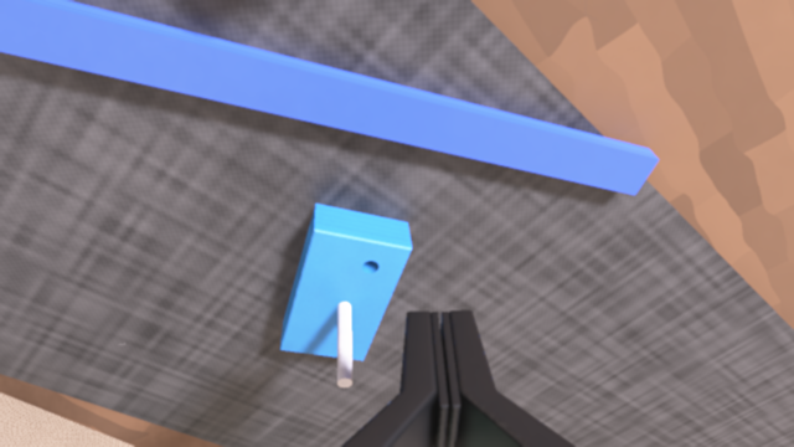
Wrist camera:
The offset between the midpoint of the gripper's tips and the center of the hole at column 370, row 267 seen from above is 1.2 inches.
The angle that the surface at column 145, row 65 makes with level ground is 0 degrees.
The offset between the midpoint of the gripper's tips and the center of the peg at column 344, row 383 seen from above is 2.1 inches.
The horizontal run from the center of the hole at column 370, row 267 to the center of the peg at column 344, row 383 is 0.9 inches.
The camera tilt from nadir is 38 degrees.
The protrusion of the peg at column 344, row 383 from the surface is 1.3 inches.
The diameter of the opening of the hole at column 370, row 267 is 0.2 inches.
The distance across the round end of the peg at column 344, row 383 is 0.2 inches.
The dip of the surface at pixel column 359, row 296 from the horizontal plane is 0 degrees.
